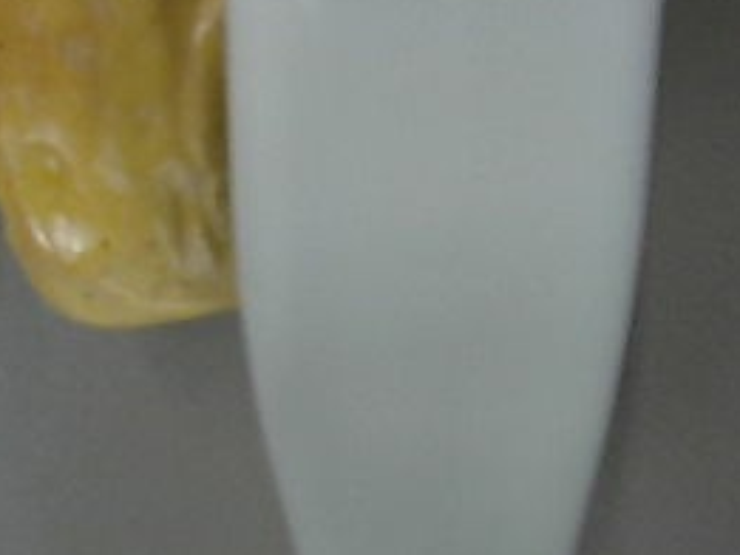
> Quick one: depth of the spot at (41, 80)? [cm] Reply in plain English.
Relative to the camera, the spot at (41, 80) sits at a depth of 17.2 cm.
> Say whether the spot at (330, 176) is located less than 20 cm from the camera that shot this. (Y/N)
Y
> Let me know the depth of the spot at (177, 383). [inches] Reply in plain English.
In this image, the depth of the spot at (177, 383) is roughly 9.9 in.
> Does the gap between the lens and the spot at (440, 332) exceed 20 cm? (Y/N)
N
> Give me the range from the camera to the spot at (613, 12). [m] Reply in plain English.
The estimated depth of the spot at (613, 12) from the camera is 0.100 m.
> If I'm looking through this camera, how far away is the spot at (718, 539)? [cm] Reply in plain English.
The estimated depth of the spot at (718, 539) from the camera is 21.2 cm.
